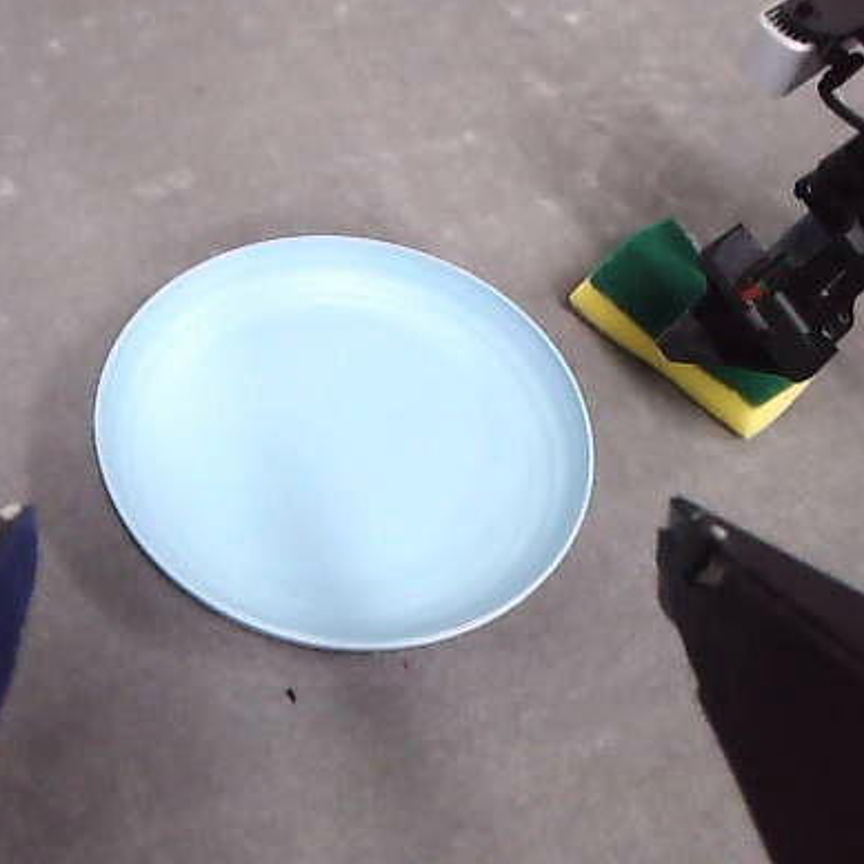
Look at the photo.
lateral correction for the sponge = right
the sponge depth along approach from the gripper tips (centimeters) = 32.4
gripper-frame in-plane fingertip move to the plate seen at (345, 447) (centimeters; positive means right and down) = -0.2, 12.2
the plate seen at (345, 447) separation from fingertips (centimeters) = 29.2
